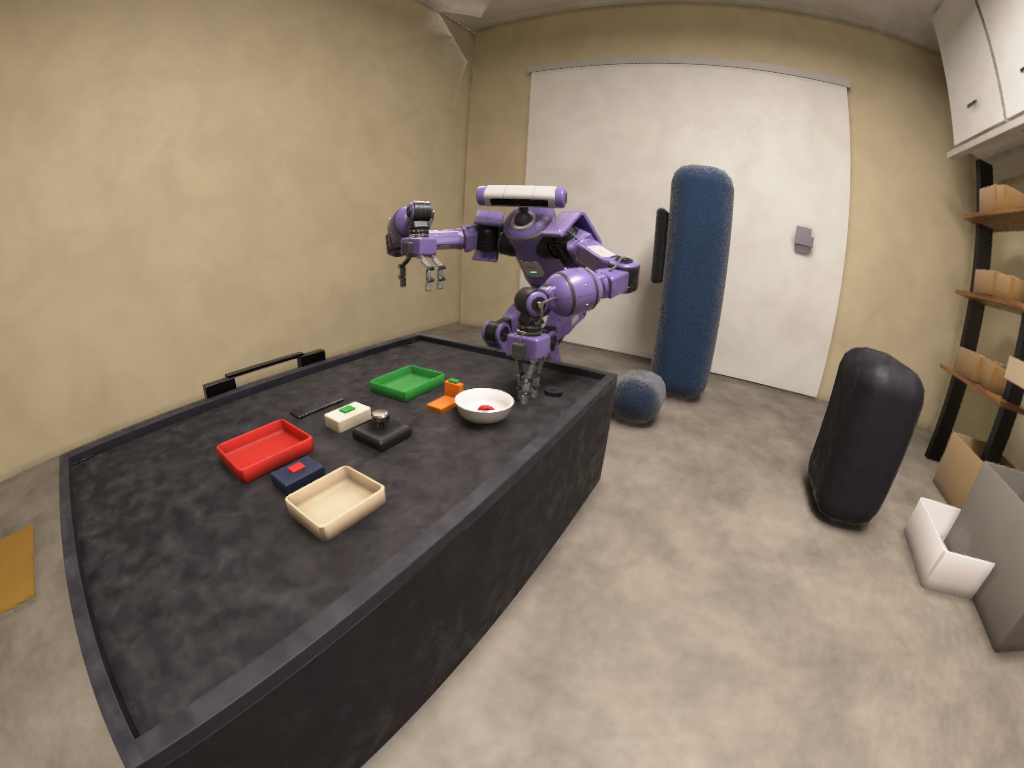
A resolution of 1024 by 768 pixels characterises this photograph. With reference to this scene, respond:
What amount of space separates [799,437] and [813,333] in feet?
3.139

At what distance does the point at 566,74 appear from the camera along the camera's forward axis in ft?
8.068

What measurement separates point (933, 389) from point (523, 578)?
326.0 cm

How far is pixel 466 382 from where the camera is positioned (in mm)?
1169

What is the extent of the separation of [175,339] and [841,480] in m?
3.031

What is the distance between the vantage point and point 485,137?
3029mm

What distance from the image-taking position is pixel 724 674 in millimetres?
617

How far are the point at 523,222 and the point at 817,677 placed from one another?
1.696 metres

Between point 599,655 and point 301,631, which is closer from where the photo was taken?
point 301,631

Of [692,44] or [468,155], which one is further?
[468,155]

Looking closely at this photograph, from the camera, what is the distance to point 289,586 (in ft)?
1.372

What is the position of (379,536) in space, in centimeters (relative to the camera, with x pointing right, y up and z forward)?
(-19.9, -22.9, 53.9)

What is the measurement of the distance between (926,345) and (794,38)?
7.977 feet

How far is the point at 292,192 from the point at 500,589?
7.887 ft

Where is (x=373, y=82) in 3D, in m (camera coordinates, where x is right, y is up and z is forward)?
(-0.999, 2.175, 2.141)

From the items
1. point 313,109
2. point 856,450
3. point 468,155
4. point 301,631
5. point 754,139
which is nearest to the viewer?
point 301,631

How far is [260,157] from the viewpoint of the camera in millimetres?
1691

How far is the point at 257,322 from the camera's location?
79.01 inches

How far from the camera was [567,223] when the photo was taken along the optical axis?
1315 millimetres

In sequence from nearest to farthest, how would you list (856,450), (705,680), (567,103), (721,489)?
1. (705,680)
2. (856,450)
3. (721,489)
4. (567,103)

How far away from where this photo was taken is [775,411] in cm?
204.9

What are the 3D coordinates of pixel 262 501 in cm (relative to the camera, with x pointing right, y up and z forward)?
(-43.3, -20.4, 57.0)

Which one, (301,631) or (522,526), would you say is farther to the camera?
(522,526)
